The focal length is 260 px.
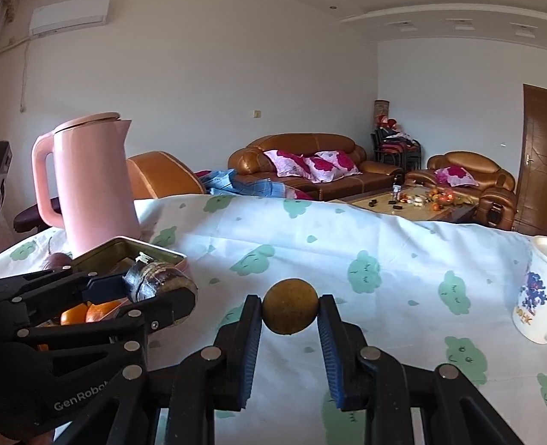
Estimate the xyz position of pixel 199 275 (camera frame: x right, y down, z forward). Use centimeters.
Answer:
(-9.7, 6.7, 32.7)

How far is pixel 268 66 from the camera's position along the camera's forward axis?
2.747 m

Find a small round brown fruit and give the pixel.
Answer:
[291, 312]

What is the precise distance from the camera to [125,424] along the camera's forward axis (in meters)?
0.041

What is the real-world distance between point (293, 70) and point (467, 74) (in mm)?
2679

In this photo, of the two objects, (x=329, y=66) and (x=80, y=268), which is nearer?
(x=80, y=268)

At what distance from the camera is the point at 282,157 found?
2517 mm

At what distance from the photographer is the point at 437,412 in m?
0.045

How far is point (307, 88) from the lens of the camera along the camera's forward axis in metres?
3.162

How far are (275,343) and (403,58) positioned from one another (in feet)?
15.951

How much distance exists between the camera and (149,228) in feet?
1.463

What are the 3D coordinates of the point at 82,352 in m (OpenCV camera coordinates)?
(-0.076, 0.049, 0.074)

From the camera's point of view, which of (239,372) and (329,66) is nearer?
(239,372)

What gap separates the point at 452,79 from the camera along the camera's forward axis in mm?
2907

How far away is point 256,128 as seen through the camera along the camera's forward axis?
2887 millimetres

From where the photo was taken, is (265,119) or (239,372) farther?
(265,119)

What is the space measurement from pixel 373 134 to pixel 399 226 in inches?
161.12

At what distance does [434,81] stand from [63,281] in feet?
15.220

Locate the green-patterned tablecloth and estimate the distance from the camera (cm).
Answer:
(370, 240), 33.3 cm
